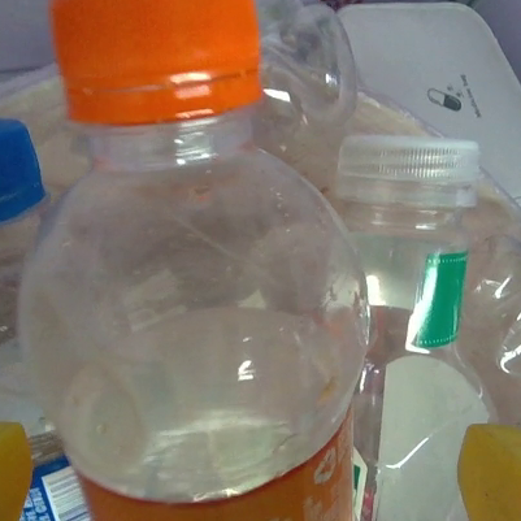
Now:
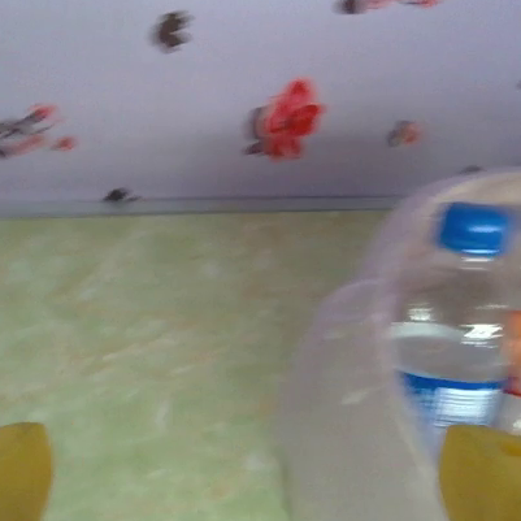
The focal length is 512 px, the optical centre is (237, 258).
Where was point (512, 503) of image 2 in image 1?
on the gripper
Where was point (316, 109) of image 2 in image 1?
out of view
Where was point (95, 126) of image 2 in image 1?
out of view
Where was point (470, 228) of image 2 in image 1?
moved
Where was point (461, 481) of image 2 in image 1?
on the gripper
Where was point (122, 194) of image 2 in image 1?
out of view
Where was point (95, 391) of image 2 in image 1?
out of view
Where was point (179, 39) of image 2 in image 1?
out of view
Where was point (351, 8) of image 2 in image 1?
out of view
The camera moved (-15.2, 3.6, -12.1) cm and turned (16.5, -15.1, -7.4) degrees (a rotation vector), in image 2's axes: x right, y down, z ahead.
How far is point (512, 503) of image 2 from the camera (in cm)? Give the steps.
Match in image 1: it moves with the camera, so can't triangulate
Depth by eye ≈ 6.9 cm
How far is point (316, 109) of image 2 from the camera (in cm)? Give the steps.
Match in image 1: out of view, so can't triangulate
Depth by eye ≈ 58.9 cm
